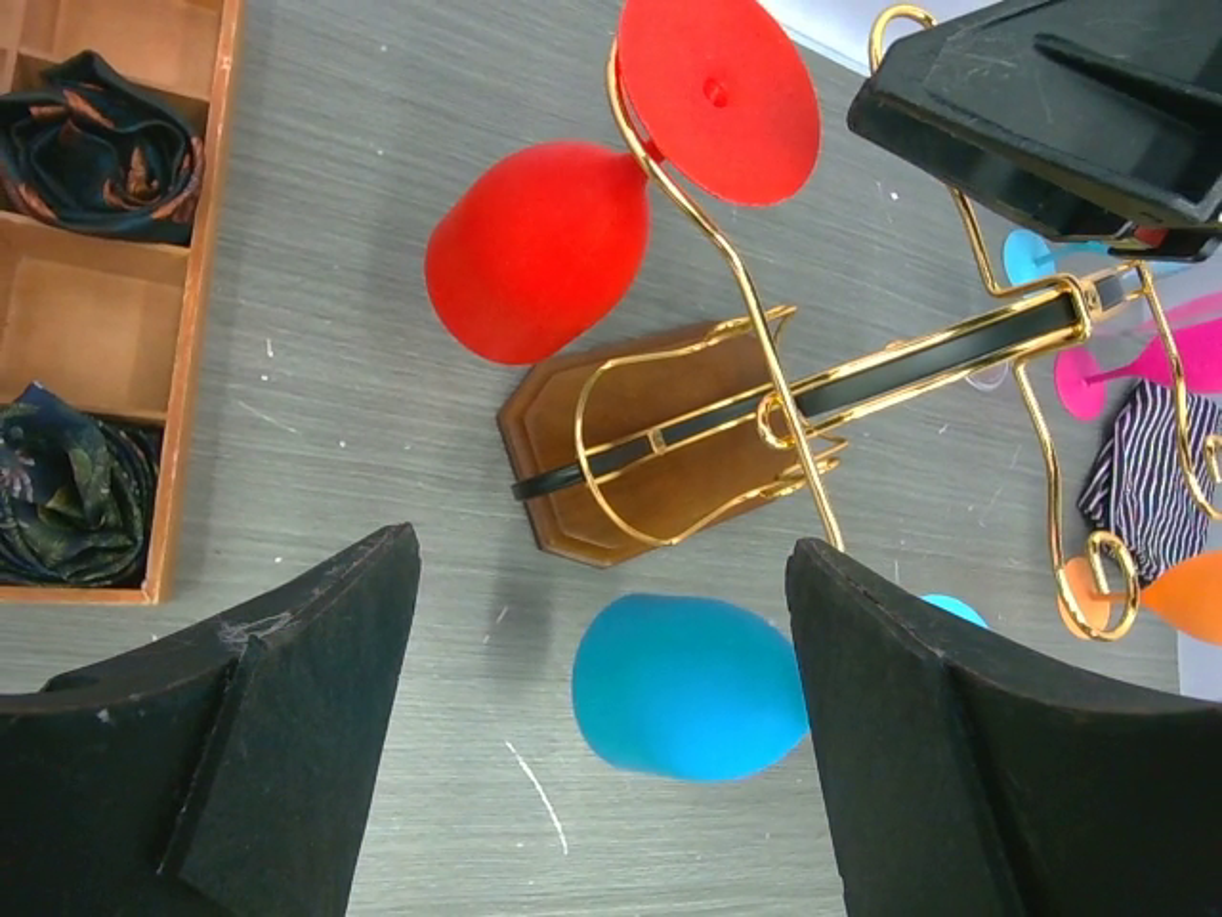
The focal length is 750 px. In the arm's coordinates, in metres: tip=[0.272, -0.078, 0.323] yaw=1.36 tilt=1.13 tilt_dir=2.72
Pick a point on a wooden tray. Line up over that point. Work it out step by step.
Wooden tray: at (100, 316)
Spot straight below the gripper: (379, 591)
Error right in the image ≈ -0.152 m
Error up in the image ≈ 0.136 m
Image right, in the arm's axes = (cos(yaw), sin(yaw)) = (cos(1.36), sin(1.36)) = (0.209, 0.978)
Image up, in the arm's axes = (-sin(yaw), cos(yaw)) = (-0.978, 0.209)
Move = error right × image right + error up × image up = -0.152 × (0.209, 0.978) + 0.136 × (-0.978, 0.209) = (-0.165, -0.120) m
Target = tip + move = (0.272, -0.078) + (-0.165, -0.120) = (0.107, -0.198) m
Distance to move = √((-0.165)² + (-0.120)²) = 0.204 m
Lined up before moving (within 0.02 m)? 0.204 ≥ 0.02, so no
